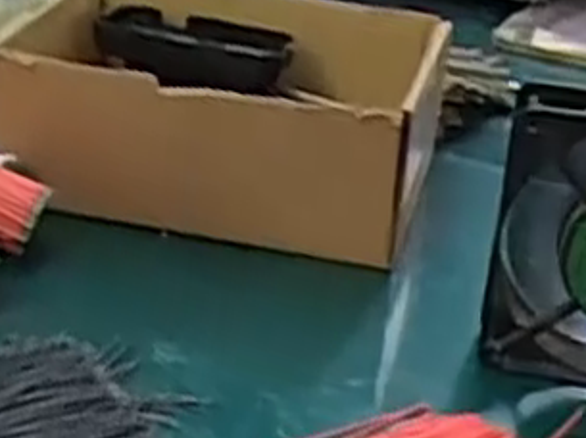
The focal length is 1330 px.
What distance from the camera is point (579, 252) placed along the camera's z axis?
1.833ft

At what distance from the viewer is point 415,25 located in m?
0.773

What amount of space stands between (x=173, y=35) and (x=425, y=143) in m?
0.166

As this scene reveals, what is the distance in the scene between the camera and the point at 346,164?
652 millimetres

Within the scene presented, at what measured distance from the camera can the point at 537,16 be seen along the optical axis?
1203 mm

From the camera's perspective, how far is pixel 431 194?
78.7 cm

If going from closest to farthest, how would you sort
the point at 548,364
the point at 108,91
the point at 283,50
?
the point at 548,364, the point at 108,91, the point at 283,50

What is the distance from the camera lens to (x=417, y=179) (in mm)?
797

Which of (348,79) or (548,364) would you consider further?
(348,79)

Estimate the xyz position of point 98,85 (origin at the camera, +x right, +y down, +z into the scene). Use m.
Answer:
(-0.097, -0.067, 0.668)

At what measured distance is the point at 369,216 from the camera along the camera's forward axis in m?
0.665

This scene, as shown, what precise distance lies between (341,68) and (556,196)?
25.9 centimetres

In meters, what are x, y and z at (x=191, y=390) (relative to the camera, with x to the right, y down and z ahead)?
(-0.041, 0.070, 0.538)

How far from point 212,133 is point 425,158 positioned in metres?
0.179

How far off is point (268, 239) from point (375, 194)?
0.067m

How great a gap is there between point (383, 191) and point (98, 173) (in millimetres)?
150

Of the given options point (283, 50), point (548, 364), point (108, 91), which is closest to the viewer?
point (548, 364)

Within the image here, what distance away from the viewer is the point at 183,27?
82.7 cm

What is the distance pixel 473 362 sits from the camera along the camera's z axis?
58.6cm

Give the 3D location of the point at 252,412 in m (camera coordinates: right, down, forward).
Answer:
(-0.016, 0.078, 0.536)

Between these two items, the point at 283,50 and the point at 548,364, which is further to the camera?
the point at 283,50

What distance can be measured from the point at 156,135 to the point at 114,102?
0.087 feet

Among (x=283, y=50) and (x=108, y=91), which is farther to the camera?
(x=283, y=50)
